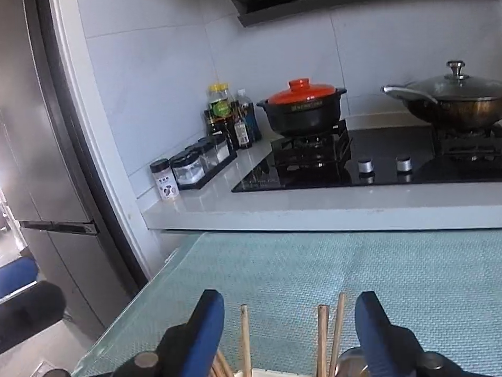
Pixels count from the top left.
[INFO] real distance the fridge at pixel (37, 170) to the red-lidded pot at pixel (308, 108): 912 mm
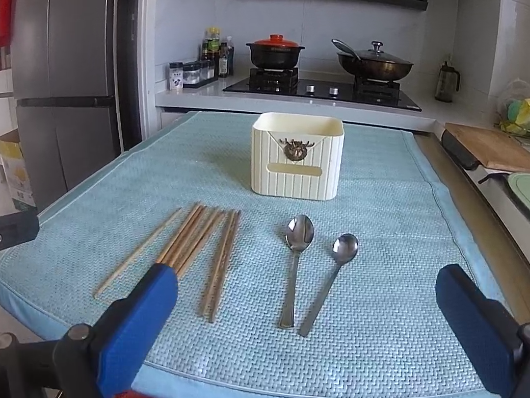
[INFO] real distance the cream ribbed holder box at pixel (294, 149) to the wooden board at pixel (495, 149): 524 mm
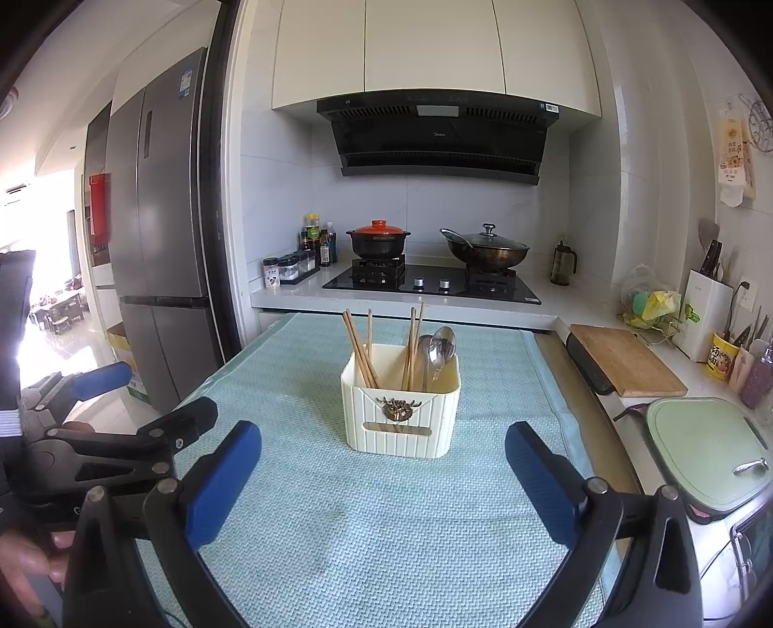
[INFO] real distance the cutting board at pixel (632, 367) to the red-lidded pot at pixel (379, 240): 903 mm
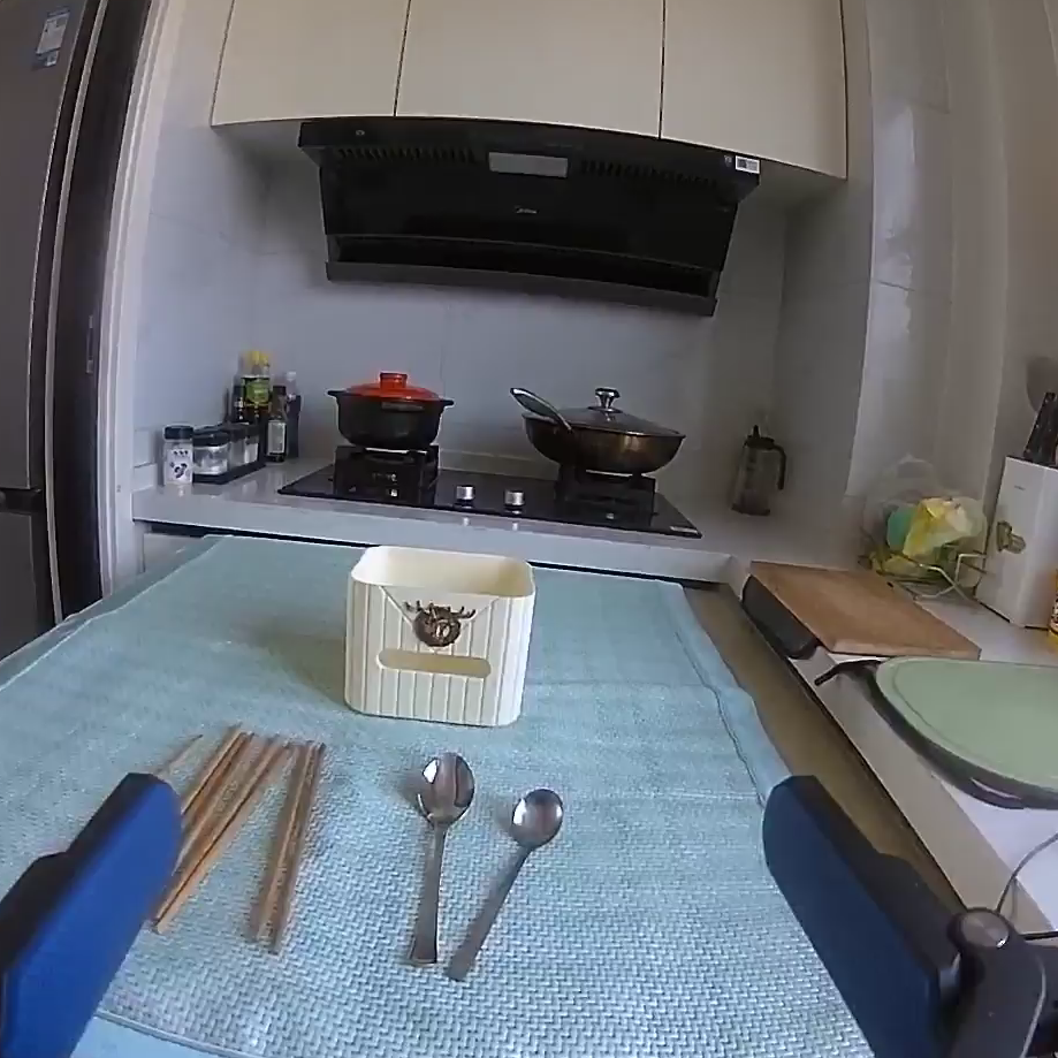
[INFO] real distance the wooden board at pixel (847, 609) to the cream ribbed holder box at pixel (438, 625): 520 mm
